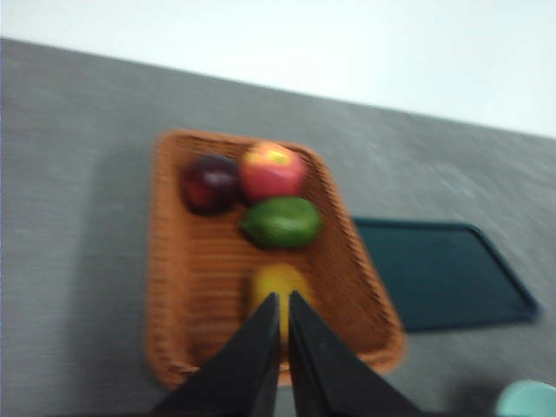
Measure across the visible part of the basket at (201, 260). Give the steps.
Actual size ≈ 19.6 cm
Opposite edges: (148, 261), (361, 244)
Size in the image = sqrt((361 - 148)^2 + (261 - 244)^2) = 214 px
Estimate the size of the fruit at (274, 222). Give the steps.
Actual size ≈ 8.2 cm
Opposite edges: (241, 222), (321, 222)
Size in the image = 321 - 241 = 80 px
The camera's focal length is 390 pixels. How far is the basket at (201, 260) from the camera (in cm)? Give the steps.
Depth = focal length * actual size / size in the image = 390 * 19.6 / 214 = 35.7 cm
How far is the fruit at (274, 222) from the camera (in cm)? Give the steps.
Depth = focal length * actual size / size in the image = 390 * 8.2 / 80 = 40.0 cm
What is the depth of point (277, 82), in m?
0.751
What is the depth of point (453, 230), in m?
0.561
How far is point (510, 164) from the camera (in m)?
0.812
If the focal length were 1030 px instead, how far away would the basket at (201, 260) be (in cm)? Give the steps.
Depth = focal length * actual size / size in the image = 1030 * 19.6 / 214 = 94.3 cm
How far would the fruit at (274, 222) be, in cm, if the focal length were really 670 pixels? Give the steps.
Depth = focal length * actual size / size in the image = 670 * 8.2 / 80 = 68.7 cm
